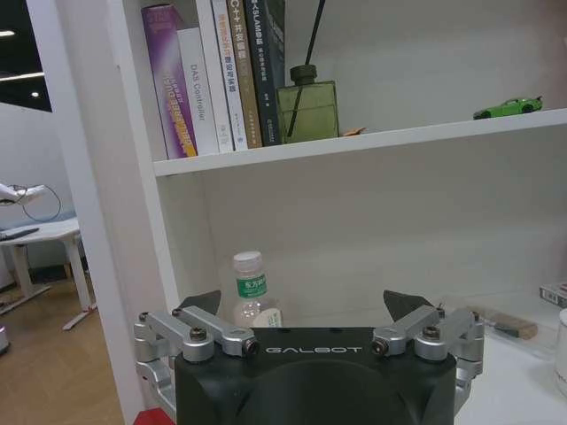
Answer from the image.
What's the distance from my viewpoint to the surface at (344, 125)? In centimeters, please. Its depth is about 65.5 centimeters.
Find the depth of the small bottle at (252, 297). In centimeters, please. The small bottle at (252, 297) sits about 48.1 centimeters away.
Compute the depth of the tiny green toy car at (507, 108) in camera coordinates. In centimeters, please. It's 47.4 centimeters away.
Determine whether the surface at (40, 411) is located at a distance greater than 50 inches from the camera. yes
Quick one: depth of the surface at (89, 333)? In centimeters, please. 249.0 centimeters or so.
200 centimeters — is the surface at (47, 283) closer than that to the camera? no
